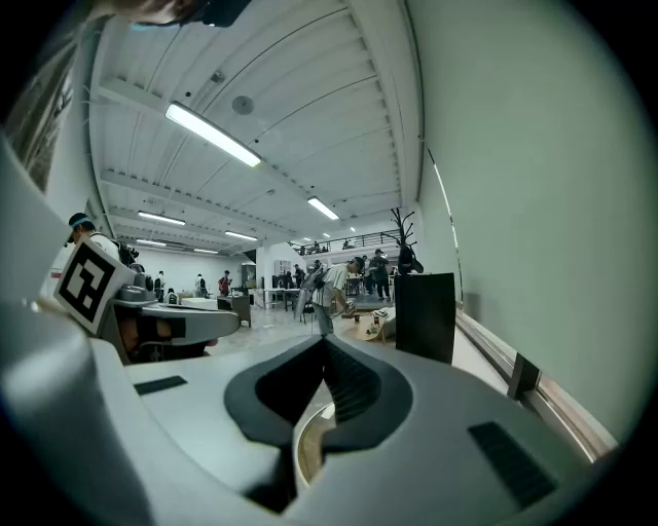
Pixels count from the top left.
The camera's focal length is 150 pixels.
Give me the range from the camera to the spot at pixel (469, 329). 47 in
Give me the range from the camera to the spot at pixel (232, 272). 182 in
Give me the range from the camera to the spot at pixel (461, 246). 42 in
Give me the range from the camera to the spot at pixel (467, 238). 36 in
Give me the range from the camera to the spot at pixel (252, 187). 94 in
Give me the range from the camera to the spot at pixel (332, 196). 120 in
